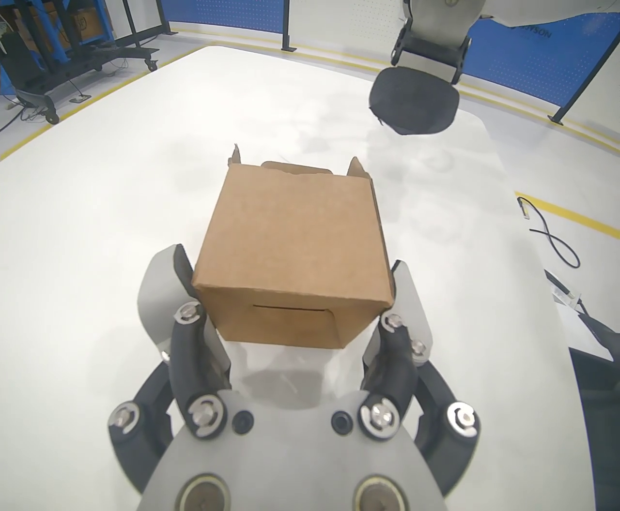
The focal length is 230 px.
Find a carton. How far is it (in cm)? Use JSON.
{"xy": [295, 251], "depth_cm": 10.1}
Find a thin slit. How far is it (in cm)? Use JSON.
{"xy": [290, 308], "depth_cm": 10.3}
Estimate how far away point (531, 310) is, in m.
0.198
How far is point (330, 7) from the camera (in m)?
2.037
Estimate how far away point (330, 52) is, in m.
2.357
